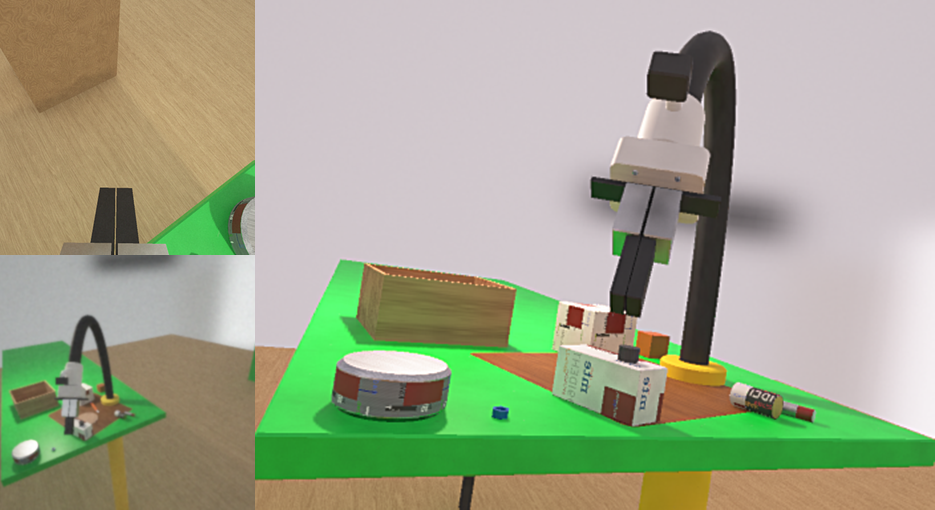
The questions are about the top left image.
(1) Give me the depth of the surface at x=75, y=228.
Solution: I'd estimate 106 cm.
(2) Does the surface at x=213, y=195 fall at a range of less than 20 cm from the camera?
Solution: no
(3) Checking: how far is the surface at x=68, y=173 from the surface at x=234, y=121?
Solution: ~112 cm
